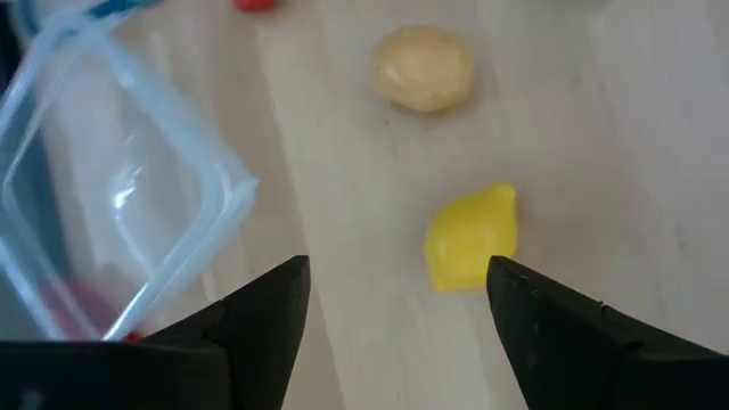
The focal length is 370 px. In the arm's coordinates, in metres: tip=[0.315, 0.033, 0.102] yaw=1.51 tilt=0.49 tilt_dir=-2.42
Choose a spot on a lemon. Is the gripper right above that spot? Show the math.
Lemon: pixel (472, 237)
Going straight down, the gripper lands at: (444, 246)
Error right in the picture ≈ 0.014 m
Error up in the picture ≈ 0.005 m
Picture right, in the arm's axes = (cos(yaw), sin(yaw)) = (cos(1.51), sin(1.51)) = (0.061, 0.998)
Picture up, in the arm's axes = (-sin(yaw), cos(yaw)) = (-0.998, 0.061)
Move = error right * picture right + error up * picture up = 0.014 * (0.061, 0.998) + 0.005 * (-0.998, 0.061) = (-0.004, 0.014) m
New position = tip + move = (0.315, 0.033) + (-0.004, 0.014) = (0.311, 0.047) m
Distance to move = sqrt((-0.004)^2 + 0.014^2) = 0.015 m
Lined up (within 0.02 m)? 0.015 < 0.02, so yes
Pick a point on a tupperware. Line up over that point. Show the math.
Tupperware: pixel (103, 181)
Going straight down, the gripper lands at: (444, 246)
Error right in the picture ≈ -0.285 m
Error up in the picture ≈ 0.041 m
Picture right, in the arm's axes = (cos(yaw), sin(yaw)) = (cos(1.51), sin(1.51)) = (0.061, 0.998)
Picture up, in the arm's axes = (-sin(yaw), cos(yaw)) = (-0.998, 0.061)
Move = error right * picture right + error up * picture up = -0.285 * (0.061, 0.998) + 0.041 * (-0.998, 0.061) = (-0.058, -0.282) m
New position = tip + move = (0.315, 0.033) + (-0.058, -0.282) = (0.257, -0.249) m
Distance to move = sqrt((-0.058)^2 + (-0.282)^2) = 0.288 m
Lined up already (within 0.02 m)? 0.288 >= 0.02, so no
